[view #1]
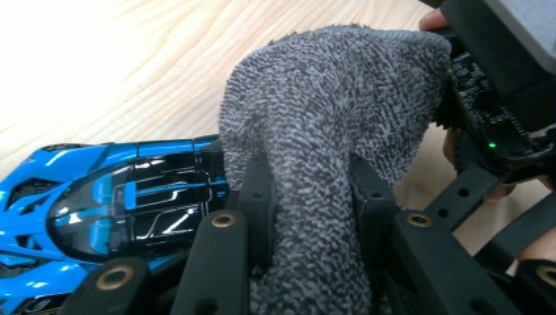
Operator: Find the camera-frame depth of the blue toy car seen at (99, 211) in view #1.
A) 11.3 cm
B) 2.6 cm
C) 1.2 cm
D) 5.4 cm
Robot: A) 11.3 cm
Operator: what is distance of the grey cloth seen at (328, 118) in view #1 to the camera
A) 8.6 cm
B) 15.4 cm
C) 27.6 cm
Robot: A) 8.6 cm
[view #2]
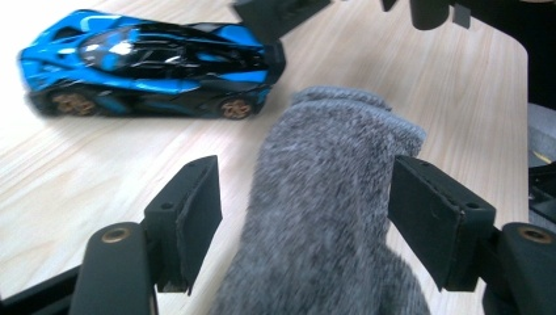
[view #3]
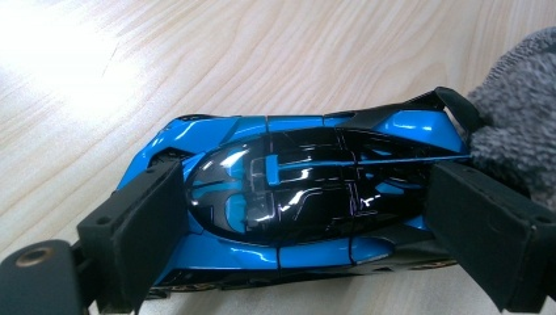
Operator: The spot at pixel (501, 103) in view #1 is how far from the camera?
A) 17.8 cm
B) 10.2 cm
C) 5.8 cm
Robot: B) 10.2 cm
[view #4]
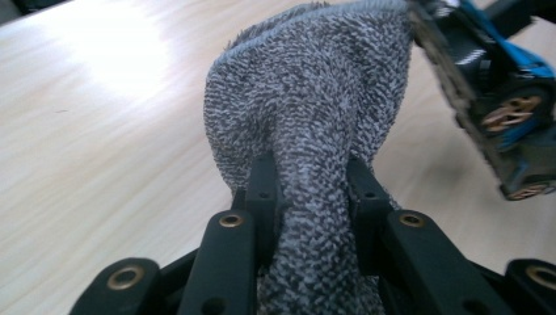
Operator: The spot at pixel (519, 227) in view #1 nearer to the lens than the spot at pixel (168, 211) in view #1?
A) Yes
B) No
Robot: A) Yes
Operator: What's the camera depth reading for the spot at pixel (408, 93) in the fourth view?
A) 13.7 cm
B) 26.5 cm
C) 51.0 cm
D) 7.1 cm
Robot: B) 26.5 cm
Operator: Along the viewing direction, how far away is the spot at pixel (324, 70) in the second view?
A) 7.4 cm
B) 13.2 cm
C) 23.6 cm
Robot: C) 23.6 cm
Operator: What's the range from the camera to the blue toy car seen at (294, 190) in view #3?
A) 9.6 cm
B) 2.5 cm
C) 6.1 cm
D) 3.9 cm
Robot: A) 9.6 cm
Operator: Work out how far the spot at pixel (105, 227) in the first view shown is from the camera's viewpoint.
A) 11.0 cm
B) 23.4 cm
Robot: A) 11.0 cm
